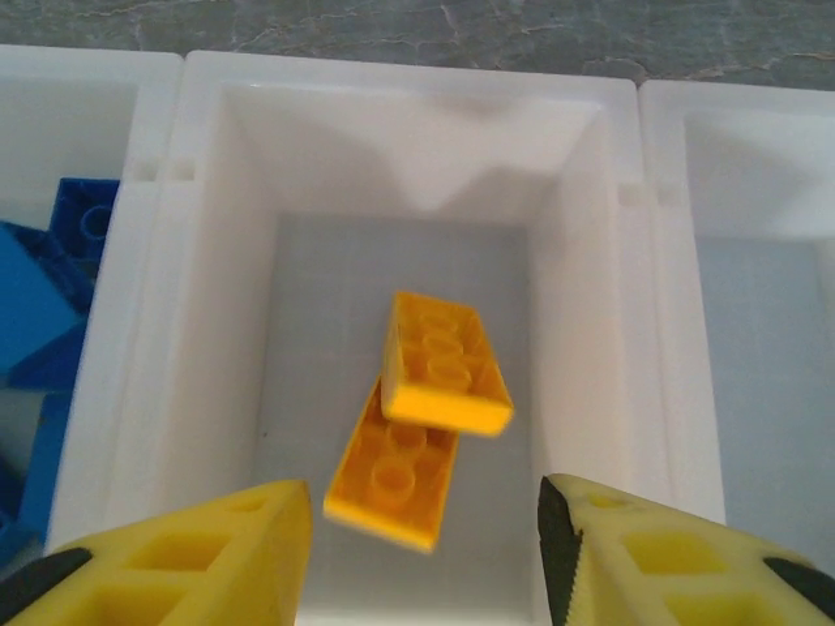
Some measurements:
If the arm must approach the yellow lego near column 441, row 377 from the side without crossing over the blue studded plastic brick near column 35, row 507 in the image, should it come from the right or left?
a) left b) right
b) right
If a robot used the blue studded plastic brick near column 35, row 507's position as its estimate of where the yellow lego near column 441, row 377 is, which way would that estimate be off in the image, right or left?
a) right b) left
b) left
